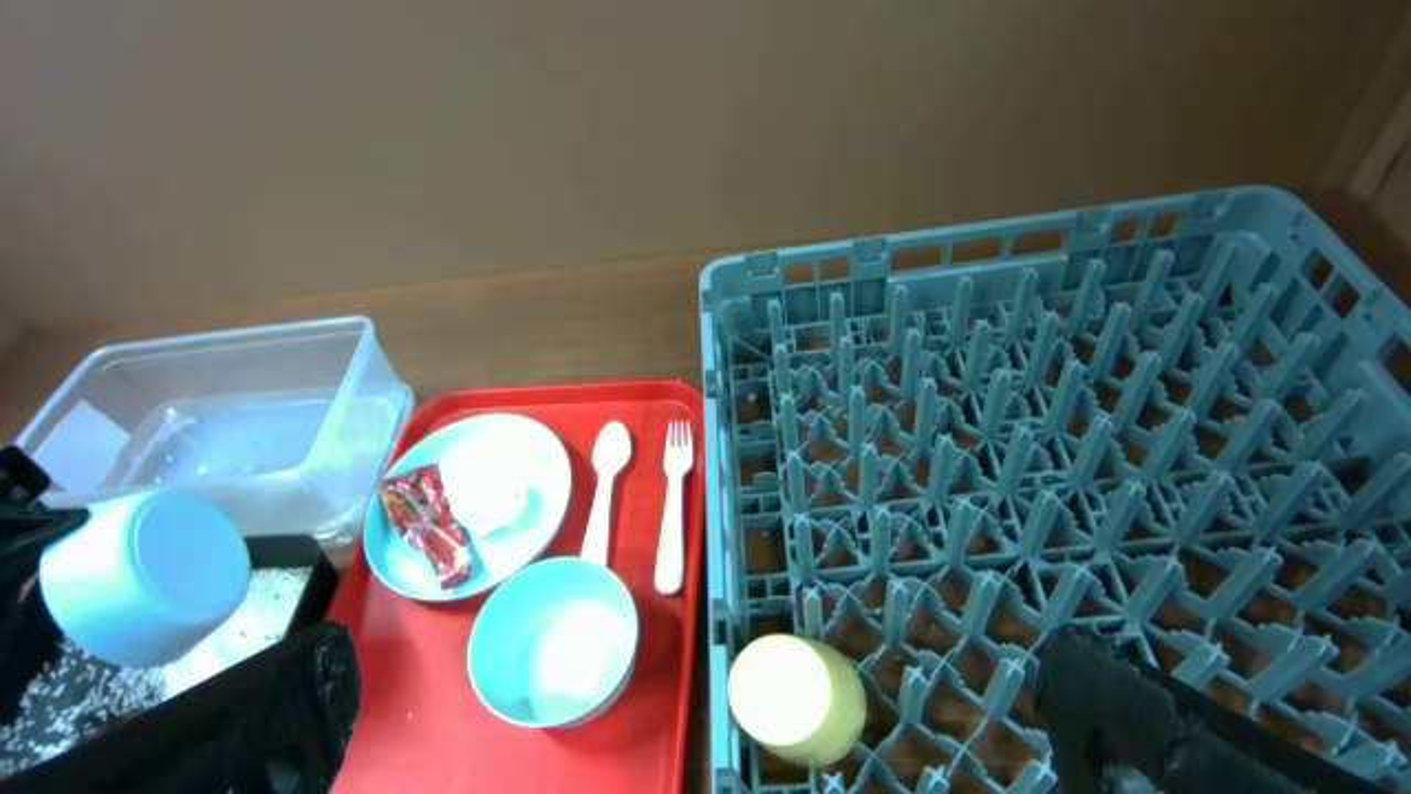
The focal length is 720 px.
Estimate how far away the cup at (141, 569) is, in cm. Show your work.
Physical size ≈ 9.5 cm
Opposite edges: (91, 519), (206, 634)
Size in pixels = √((206 − 91)² + (634 − 519)²) = 163 px
Distance from the camera = focal length × physical size / size in pixels = 720 × 9.5 / 163 = 42.0 cm
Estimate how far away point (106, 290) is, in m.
0.894
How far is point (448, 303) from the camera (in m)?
0.832
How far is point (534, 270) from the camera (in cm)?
84.5
